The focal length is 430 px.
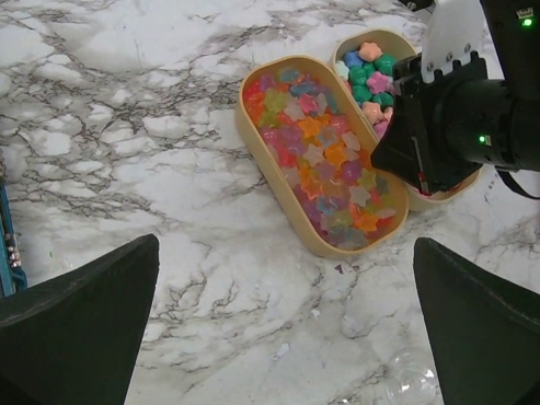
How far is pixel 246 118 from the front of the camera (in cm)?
36.8

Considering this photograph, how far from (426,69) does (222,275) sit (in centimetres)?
22.8

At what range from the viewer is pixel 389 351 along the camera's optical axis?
1.254 feet

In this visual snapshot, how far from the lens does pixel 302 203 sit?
0.38 m

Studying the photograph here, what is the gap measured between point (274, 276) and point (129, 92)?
0.694 ft

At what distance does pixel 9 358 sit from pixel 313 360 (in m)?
0.32

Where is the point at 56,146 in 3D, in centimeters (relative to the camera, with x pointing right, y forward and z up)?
(-17.7, 37.0, 4.7)

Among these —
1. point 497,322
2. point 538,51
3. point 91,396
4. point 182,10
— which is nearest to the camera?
point 497,322

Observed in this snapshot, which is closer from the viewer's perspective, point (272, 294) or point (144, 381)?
point (144, 381)

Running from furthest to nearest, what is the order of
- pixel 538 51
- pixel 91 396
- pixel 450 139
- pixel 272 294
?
pixel 272 294
pixel 450 139
pixel 538 51
pixel 91 396

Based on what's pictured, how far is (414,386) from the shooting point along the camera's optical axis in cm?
37.8

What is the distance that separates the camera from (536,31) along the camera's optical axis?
185 mm

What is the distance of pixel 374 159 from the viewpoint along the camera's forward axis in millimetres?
386

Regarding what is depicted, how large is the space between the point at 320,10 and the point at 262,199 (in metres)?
0.24

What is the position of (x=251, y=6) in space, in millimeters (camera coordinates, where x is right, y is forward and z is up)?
(-20, 456, 210)

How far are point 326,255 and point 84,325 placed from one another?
290 mm

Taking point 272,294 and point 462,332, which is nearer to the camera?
point 462,332

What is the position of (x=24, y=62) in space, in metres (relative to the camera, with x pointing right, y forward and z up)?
(-0.212, 0.384, 0.121)

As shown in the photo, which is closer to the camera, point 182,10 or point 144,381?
point 144,381

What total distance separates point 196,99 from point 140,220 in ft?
0.42

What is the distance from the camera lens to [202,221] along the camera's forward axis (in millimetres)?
379

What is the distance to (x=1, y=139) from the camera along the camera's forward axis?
0.36m

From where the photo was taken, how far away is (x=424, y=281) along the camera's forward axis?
0.13 m
